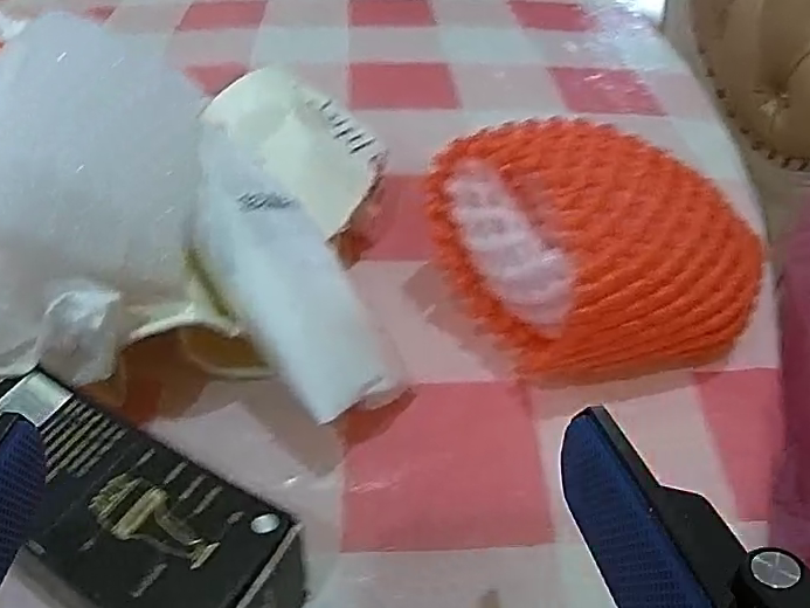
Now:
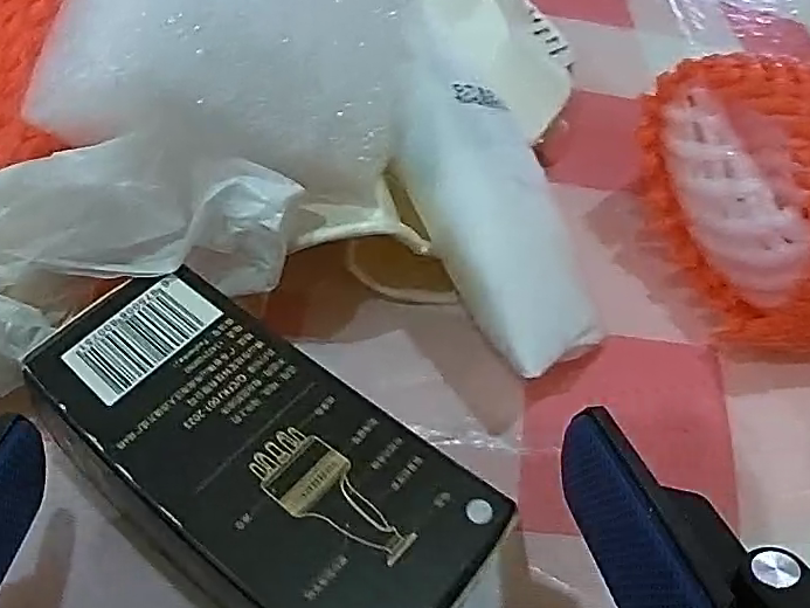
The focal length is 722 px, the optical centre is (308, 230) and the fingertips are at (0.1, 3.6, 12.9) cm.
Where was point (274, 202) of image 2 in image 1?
[96, 308]
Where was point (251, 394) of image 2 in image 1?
[91, 454]
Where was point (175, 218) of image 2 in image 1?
[30, 328]
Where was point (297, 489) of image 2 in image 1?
[125, 519]
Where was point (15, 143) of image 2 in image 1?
out of view
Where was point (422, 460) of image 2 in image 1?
[218, 490]
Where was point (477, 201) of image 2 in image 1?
[266, 288]
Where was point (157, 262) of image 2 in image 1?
[21, 364]
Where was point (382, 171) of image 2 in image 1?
[188, 274]
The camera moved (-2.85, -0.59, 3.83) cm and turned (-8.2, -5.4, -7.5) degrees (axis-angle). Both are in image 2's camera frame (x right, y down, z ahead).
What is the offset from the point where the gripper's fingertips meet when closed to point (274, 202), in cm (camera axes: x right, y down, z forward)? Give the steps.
Same point in image 1: (96, 308)
Lens distortion: too large to triangulate
Depth by eye ≈ 13.1 cm
Right of the camera = (x - centre x) * depth / focal length = (274 - 308) * 13.1 / 722 = -0.6 cm
Down from the camera = (y - centre y) * depth / focal length = (202 - 230) * 13.1 / 722 = -0.5 cm
Offset = (right, down, depth) - fingertips = (-0.6, -0.5, 13.1) - (0.1, 3.6, 12.9) = (-0.7, -4.1, 0.2) cm
Is that point where the fingertips would close? no
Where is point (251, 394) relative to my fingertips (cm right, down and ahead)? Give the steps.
Same point in image 1: (91, 454)
Lens distortion: too large to triangulate
Depth by eye ≈ 12.0 cm
Right of the camera = (x - centre x) * depth / focal length = (251 - 308) * 12.0 / 722 = -0.9 cm
Down from the camera = (y - centre y) * depth / focal length = (394 - 230) * 12.0 / 722 = 2.7 cm
Offset = (right, down, depth) - fingertips = (-0.9, 2.7, 12.0) - (0.1, 3.6, 12.9) = (-1.0, -0.9, -0.9) cm
Is that point where the fingertips would close? maybe
